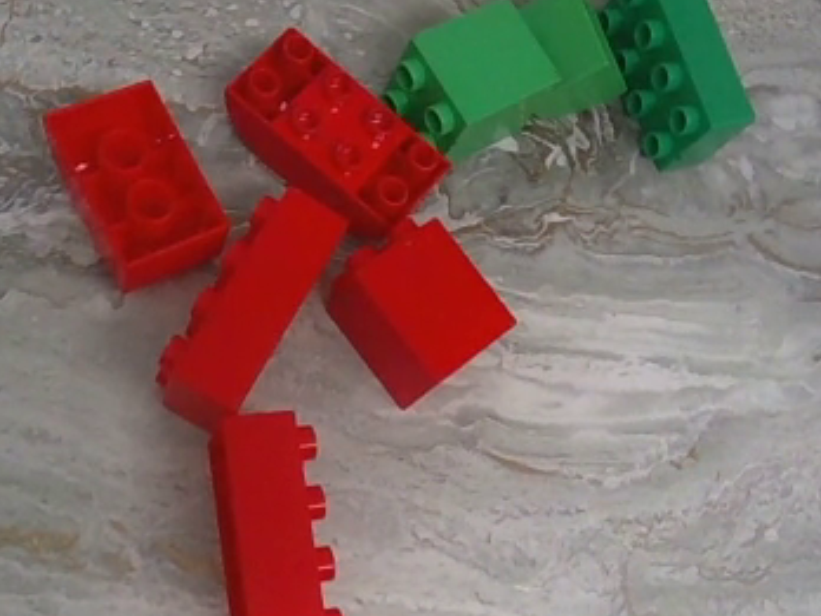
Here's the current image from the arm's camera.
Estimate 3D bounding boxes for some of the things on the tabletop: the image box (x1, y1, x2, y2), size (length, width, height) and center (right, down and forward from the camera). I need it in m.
- red toy brick: [326, 222, 514, 408]; [0.041, 0.035, 0.032]; [-0.001, 0.003, 0.272] m
- green toy brick: [385, 0, 561, 160]; [0.044, 0.036, 0.031]; [0.016, -0.065, 0.304] m

